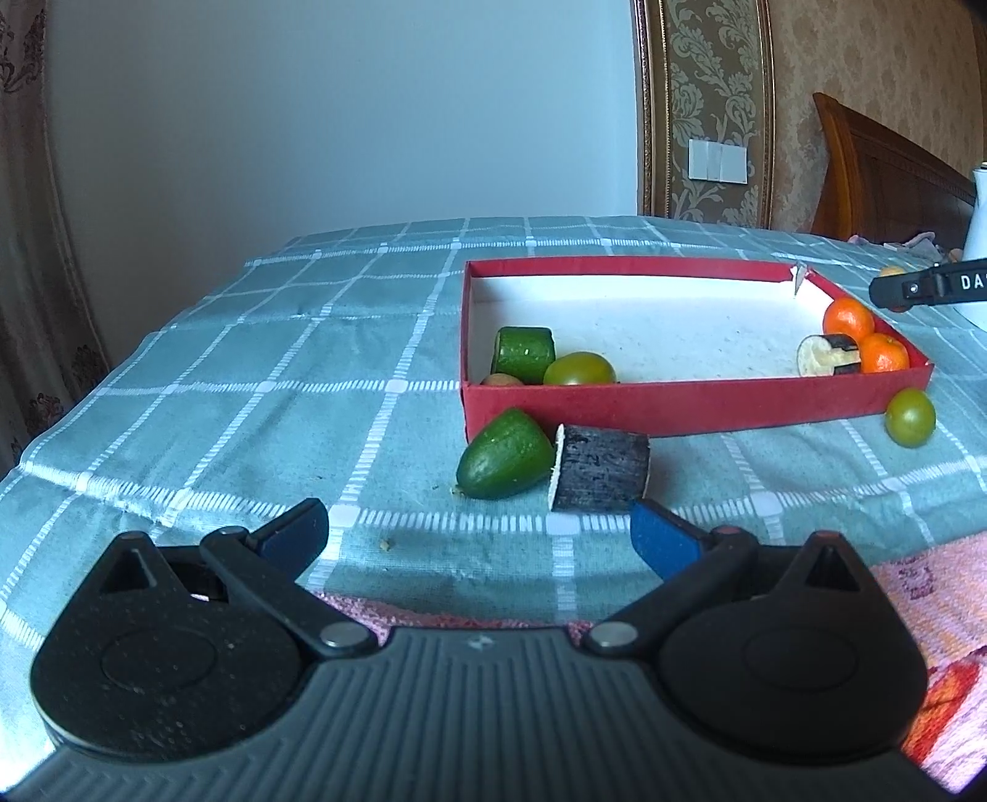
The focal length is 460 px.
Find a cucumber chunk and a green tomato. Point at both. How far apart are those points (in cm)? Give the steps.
Cucumber chunk: pixel (525, 355), depth ≈ 22.9 cm
Green tomato: pixel (580, 369), depth ≈ 20.9 cm
Gap in the image plane ≈ 2.5 cm
Depth gap = 22.9 − 20.9 = 2.0 cm
Total distance = √(gap in the image plane² + depth gap²) = √(2.5² + 2.0²) = 3.2 cm
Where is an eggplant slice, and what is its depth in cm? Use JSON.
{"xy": [827, 356], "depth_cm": 21.7}
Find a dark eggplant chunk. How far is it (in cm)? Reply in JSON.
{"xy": [602, 469], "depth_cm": 15.8}
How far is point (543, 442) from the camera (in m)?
0.18
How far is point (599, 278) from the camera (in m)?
0.35
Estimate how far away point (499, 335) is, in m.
0.24
